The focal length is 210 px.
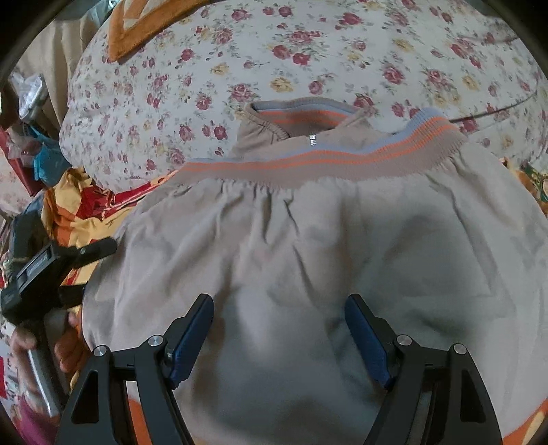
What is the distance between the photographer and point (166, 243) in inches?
6.02

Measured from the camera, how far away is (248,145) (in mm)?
230

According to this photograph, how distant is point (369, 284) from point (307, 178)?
0.335 ft

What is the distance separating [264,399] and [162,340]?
0.055 m

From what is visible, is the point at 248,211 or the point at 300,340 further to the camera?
the point at 248,211

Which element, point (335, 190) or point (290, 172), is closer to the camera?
point (335, 190)

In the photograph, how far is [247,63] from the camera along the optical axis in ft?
0.671

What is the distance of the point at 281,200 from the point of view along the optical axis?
0.535 ft

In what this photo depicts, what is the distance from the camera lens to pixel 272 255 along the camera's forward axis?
132 millimetres

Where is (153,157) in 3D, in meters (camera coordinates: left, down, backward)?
(0.226, -0.156, -0.319)

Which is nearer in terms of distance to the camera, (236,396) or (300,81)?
(236,396)

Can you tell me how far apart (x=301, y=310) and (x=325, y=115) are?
0.193 metres

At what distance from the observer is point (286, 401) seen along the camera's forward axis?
7.8cm

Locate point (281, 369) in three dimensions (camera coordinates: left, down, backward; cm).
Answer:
(-0.3, 6.2, -8.9)

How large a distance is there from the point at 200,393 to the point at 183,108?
35.3cm

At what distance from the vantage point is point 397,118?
18.4cm

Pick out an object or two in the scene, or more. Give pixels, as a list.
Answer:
- flowered quilt (274, 51)

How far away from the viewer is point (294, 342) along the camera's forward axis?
95 millimetres
